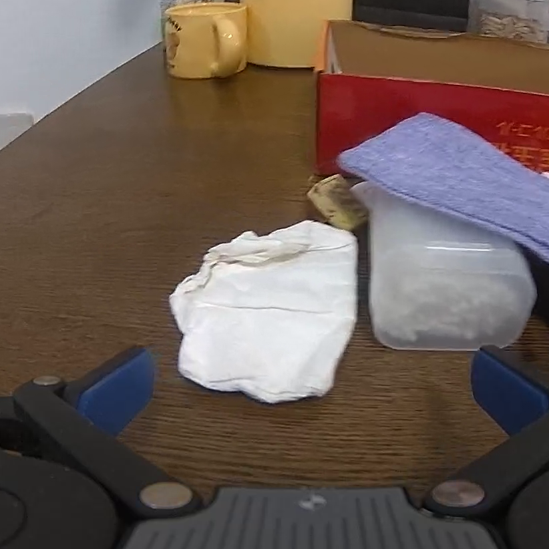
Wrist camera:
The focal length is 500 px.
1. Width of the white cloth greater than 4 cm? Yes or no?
yes
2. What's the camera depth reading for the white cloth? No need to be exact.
about 21 cm
